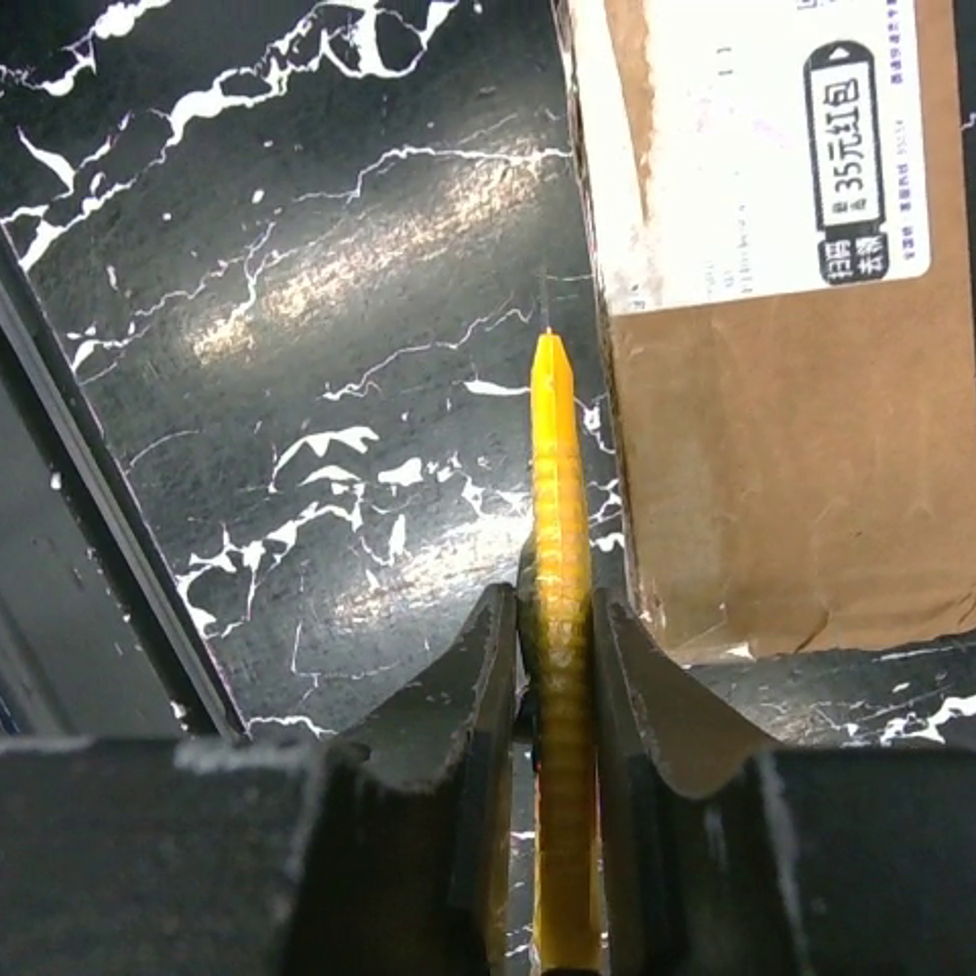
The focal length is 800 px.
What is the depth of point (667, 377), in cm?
16.1
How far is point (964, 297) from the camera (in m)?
0.15
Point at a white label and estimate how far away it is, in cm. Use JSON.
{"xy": [785, 157], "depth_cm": 15.2}
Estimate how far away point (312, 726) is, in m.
0.26
